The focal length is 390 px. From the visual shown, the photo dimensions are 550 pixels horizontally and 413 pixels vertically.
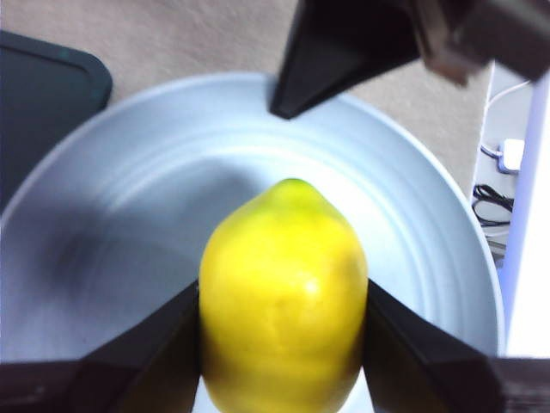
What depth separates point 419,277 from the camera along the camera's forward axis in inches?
7.54

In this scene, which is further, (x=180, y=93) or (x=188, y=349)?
(x=180, y=93)

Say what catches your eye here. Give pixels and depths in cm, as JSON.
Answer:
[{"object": "plate", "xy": [129, 215], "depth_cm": 19.8}, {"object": "lemon", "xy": [284, 302], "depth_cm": 9.8}]

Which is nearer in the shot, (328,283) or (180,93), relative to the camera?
(328,283)

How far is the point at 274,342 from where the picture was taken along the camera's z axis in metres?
0.100

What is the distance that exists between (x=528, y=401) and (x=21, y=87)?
14.03 inches

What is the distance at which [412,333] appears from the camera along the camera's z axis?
3.72 inches

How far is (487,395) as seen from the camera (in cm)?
7.0

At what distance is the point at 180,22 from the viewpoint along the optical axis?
1.030ft

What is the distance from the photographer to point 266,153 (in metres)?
0.202

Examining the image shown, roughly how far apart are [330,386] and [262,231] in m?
0.046

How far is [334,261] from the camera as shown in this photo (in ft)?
0.341

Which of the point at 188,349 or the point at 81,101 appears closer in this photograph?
the point at 188,349

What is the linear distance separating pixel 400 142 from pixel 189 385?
0.127 m

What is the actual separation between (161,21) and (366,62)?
0.767 ft

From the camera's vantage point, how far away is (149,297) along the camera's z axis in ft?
0.687

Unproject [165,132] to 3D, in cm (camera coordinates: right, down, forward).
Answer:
(-5.4, -3.4, 18.1)

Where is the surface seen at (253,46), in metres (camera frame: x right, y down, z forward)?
(-0.022, -0.128, 0.312)
